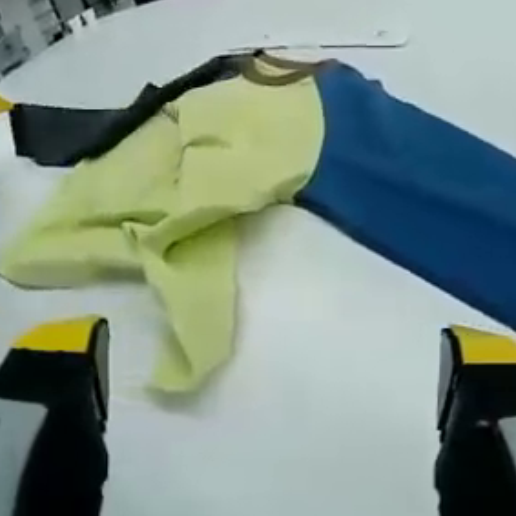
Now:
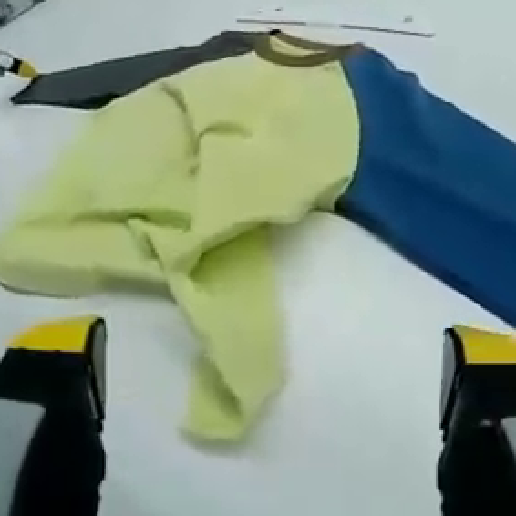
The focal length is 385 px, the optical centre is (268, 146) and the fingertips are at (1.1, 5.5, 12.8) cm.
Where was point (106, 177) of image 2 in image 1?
[106, 188]
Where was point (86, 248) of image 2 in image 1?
[85, 248]
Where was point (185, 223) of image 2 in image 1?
[164, 217]
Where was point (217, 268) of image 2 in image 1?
[187, 252]
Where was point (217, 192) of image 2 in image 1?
[193, 191]
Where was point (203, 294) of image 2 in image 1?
[170, 270]
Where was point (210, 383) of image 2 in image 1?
[174, 349]
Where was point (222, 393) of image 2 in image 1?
[181, 355]
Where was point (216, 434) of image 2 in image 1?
[171, 388]
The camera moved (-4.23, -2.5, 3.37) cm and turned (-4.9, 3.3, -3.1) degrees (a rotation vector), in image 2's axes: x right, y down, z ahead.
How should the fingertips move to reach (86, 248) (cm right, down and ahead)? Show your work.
Match in image 1: (85, 248)
Lens distortion: large, but it has little effect on this depth
Corrected for the turn = (85, 248) rotated by (4.9, -3.3, 3.1) degrees = (56, 205)
Disparity in y = 205 - 248 = -43 px
Pixels from centre = 205 - 146 = 59 px
Depth = (focal length × move down - pixels from centre × move ahead) / disparity = (385 × (-2.5) - 59 × 3.37) / (-43) = (-962.5 - 198.83) / (-43) = -1161.33 / (-43) = 27.0 cm
Right of the camera ≈ -14.2 cm
Down from the camera ≈ 8.0 cm
From the fingertips = (right, down, depth) - fingertips = (-14.2, 8.0, 27.0) - (1.1, 5.5, 12.8) = (-15.3, 2.5, 14.2) cm
Would closing now pinch that exact spot? no
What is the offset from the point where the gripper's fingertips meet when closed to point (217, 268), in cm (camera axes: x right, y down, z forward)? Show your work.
Match in image 1: (187, 252)
Lens distortion: small
Corrected for the turn = (187, 252) rotated by (4.9, -3.3, 3.1) degrees = (161, 213)
Disparity in x = 161 - 217 = -56 px
Pixels from centre = 161 - 268 = -107 px
Depth = (focal length × move right - pixels from centre × move ahead) / disparity = (385 × (-4.23) - (-107) × 3.37) / (-56) = (-1628.55 - (-360.59)) / (-56) = -1267.96 / (-56) = 22.6 cm
Right of the camera ≈ -3.1 cm
Down from the camera ≈ 7.6 cm
From the fingertips = (right, down, depth) - fingertips = (-3.1, 7.6, 22.6) - (1.1, 5.5, 12.8) = (-4.2, 2.1, 9.8) cm
Would closing now pinch that exact spot? no
